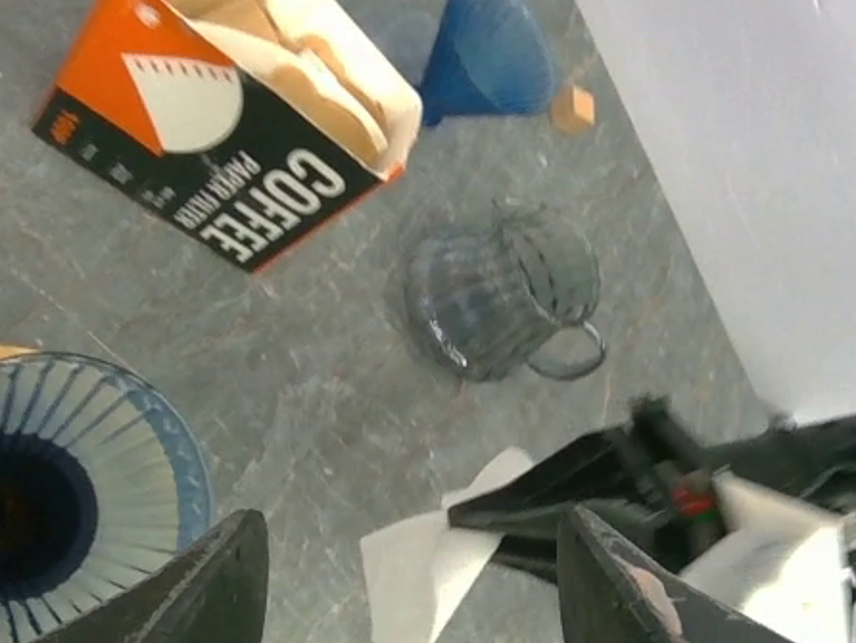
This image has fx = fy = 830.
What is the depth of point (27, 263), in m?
0.394
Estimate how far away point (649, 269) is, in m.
0.729
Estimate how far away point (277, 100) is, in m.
0.346
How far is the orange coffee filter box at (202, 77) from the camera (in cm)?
33.0
